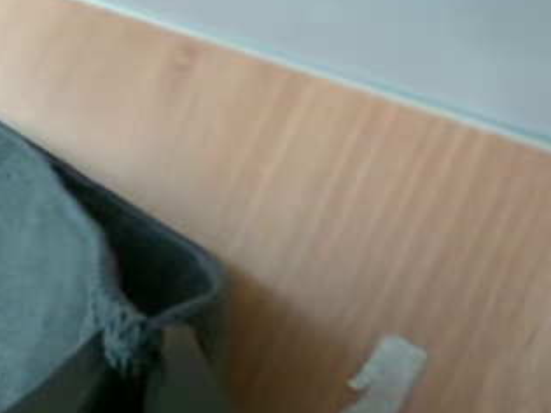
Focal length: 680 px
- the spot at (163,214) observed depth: 23.0 cm
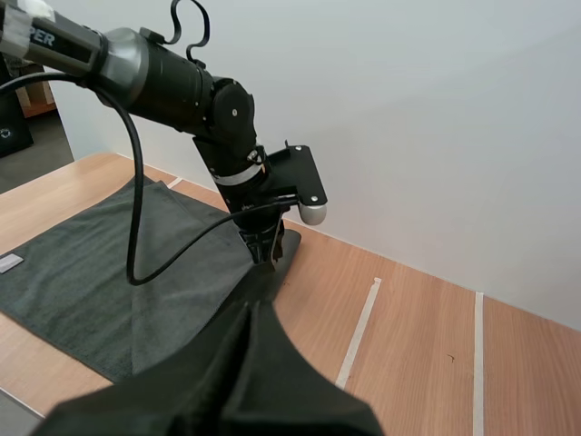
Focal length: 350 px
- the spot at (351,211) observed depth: 60.8 cm
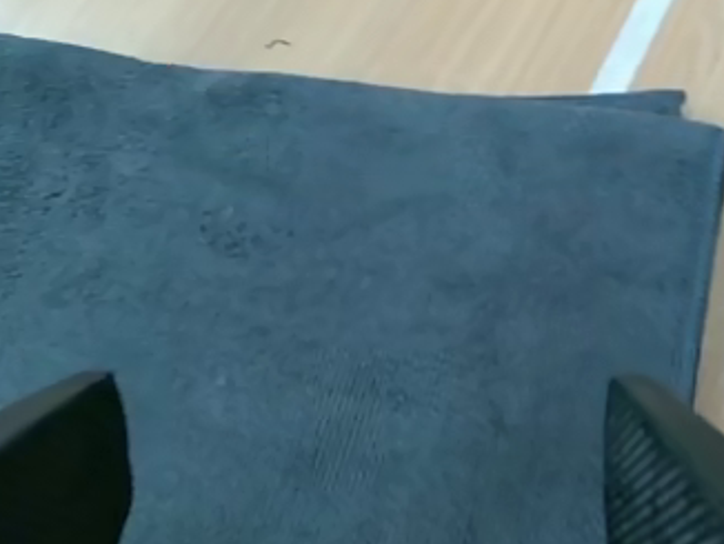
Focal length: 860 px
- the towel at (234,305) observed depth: 28.6 cm
